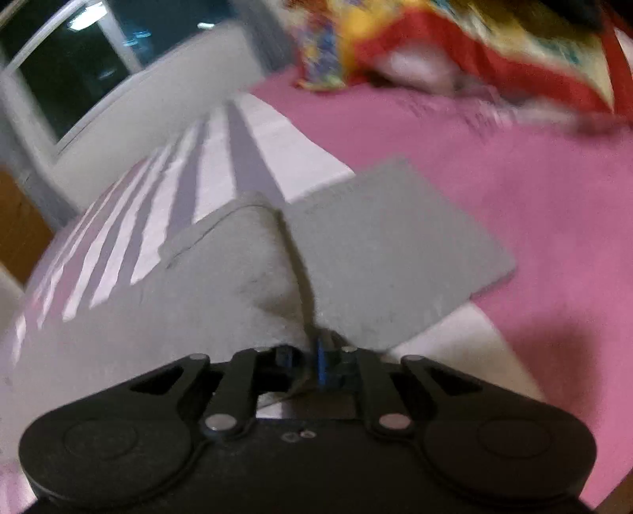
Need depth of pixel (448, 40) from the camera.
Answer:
26.1 cm.
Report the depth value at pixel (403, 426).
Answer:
5.2 cm.
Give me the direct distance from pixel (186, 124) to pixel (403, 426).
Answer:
202.9 cm.
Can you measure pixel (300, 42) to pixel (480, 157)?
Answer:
66.9 cm.
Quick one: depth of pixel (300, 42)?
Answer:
61.3 cm.
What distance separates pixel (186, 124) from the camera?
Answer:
163.5 cm.
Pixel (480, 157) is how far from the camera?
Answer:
21.2 cm.
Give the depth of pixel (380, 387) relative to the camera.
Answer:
7.1 cm.
